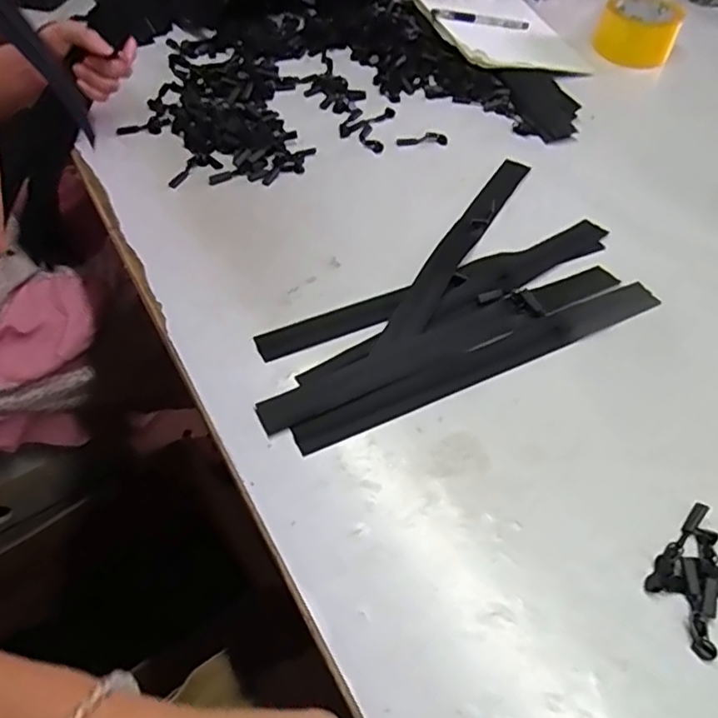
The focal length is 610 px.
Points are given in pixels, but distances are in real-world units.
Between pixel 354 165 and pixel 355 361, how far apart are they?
274 mm

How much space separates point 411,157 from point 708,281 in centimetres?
33.0

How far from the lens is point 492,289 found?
1.801ft

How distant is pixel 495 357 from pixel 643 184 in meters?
0.306

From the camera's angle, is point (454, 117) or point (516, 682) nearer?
point (516, 682)

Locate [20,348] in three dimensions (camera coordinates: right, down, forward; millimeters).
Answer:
(-374, -12, 674)

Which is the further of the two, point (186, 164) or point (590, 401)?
point (186, 164)

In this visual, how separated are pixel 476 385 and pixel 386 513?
0.441 ft

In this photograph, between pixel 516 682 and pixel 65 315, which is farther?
pixel 65 315

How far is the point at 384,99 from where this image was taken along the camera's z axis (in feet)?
2.468

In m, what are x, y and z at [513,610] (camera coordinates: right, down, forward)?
(0.099, 0.161, 0.390)

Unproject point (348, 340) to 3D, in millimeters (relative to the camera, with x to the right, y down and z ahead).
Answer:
(-9, -16, 522)

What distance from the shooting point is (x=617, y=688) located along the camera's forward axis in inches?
14.27

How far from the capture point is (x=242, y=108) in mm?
716

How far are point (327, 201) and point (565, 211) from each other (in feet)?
0.803

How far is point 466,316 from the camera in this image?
0.531 meters

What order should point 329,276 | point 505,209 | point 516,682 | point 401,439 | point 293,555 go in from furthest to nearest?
point 505,209
point 329,276
point 401,439
point 293,555
point 516,682

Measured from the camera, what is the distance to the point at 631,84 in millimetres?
809

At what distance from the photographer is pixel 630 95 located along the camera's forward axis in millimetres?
788

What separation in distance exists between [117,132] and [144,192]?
0.399ft

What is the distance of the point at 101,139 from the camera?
679mm

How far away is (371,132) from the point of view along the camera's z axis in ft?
2.325

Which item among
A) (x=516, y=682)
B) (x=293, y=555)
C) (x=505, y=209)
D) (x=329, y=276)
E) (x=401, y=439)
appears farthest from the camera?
(x=505, y=209)
